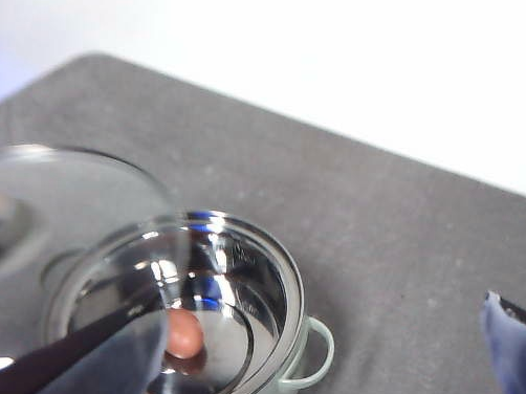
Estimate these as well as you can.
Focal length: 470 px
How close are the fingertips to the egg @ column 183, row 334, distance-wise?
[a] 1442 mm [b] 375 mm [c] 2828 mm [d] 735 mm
[b]
